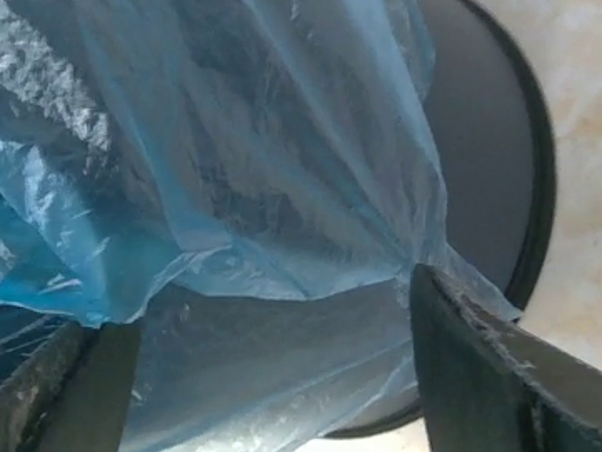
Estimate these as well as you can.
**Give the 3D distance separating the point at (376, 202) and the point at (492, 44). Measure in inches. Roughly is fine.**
8 in

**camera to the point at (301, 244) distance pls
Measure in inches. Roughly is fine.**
5 in

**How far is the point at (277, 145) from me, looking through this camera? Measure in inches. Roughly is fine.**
5 in

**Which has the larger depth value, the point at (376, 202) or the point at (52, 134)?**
the point at (376, 202)

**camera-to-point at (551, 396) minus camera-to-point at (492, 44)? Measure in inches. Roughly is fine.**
-9 in

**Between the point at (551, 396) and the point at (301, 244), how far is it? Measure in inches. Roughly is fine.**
2 in

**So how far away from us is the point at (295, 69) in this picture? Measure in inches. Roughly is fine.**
5 in

